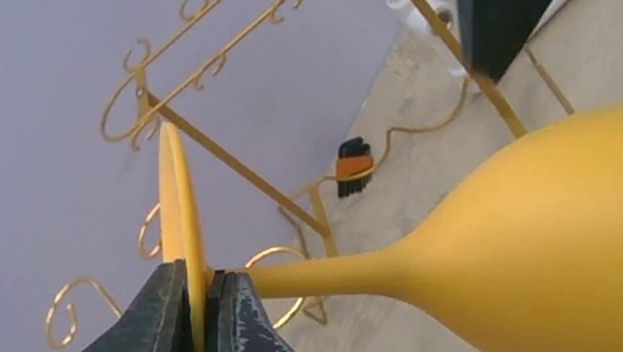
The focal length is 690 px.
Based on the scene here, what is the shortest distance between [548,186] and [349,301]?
637mm

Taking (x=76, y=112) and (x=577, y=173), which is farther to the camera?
(x=76, y=112)

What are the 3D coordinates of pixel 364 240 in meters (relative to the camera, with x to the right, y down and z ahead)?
(0.058, 0.075, 0.811)

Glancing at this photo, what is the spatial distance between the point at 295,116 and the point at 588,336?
0.716 meters

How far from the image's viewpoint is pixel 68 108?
0.664 meters

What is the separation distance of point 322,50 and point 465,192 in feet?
2.356

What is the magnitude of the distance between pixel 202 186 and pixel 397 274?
0.640 meters

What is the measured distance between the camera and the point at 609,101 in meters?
0.713

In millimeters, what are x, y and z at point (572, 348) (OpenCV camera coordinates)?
(57, 38, 158)

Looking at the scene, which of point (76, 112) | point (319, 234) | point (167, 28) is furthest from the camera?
point (319, 234)

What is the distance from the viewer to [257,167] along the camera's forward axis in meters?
0.831

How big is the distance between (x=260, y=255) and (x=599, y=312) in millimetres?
712

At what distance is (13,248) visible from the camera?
0.651 meters

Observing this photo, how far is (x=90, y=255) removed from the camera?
70.6 centimetres

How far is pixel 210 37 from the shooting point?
756mm

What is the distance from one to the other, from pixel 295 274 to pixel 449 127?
0.680m

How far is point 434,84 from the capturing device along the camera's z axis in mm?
866

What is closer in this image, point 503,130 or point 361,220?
point 503,130

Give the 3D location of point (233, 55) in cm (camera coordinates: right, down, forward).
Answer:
(-9.2, -13.8, 78.5)

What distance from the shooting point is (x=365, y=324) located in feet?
2.483

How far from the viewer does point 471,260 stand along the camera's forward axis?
0.162 m

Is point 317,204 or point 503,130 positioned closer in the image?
point 503,130

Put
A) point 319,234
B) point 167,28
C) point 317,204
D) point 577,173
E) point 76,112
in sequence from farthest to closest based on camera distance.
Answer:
1. point 317,204
2. point 319,234
3. point 167,28
4. point 76,112
5. point 577,173
